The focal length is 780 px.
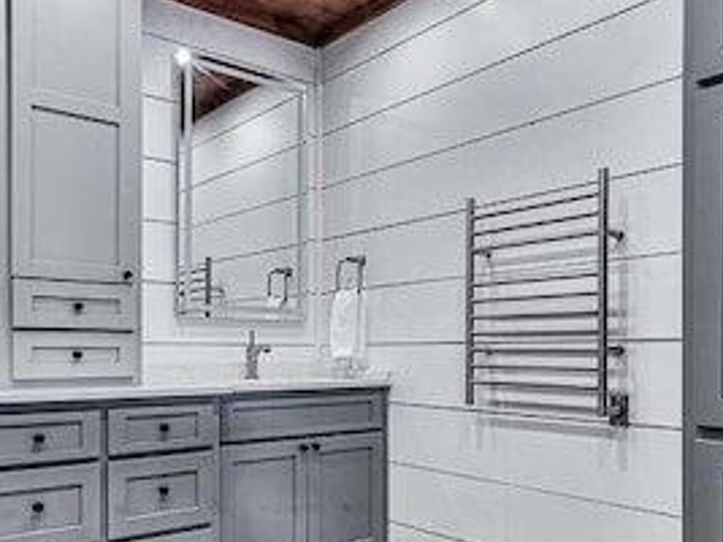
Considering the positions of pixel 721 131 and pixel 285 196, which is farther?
pixel 285 196

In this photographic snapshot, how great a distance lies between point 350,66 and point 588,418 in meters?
1.99

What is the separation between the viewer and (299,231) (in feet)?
12.0

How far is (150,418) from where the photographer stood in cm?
255

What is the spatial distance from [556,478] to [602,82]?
1327 millimetres

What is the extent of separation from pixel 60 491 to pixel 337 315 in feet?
4.79

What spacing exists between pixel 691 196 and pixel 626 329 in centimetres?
86

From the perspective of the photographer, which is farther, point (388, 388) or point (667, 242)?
point (388, 388)

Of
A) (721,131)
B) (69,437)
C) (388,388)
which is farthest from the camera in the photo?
(388,388)

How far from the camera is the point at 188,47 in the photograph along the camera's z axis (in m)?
3.38

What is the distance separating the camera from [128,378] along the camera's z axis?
2719 millimetres

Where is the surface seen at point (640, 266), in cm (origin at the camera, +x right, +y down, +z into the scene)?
(86, 0, 247)

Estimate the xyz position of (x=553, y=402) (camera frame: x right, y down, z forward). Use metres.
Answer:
(0.65, 0.46, 2.67)

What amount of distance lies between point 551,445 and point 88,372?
63.9 inches

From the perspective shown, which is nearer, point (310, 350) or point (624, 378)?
point (624, 378)

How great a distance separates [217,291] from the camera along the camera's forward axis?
11.0 ft

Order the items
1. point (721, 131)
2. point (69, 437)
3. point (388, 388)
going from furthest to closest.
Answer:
1. point (388, 388)
2. point (69, 437)
3. point (721, 131)

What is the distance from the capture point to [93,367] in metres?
2.65

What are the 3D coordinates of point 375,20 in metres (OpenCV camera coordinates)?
(0.05, -1.10, 3.56)

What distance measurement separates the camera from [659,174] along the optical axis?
2446 millimetres

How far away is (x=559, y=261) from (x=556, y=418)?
537 mm

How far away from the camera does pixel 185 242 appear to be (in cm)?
327

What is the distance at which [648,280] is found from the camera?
2448 mm
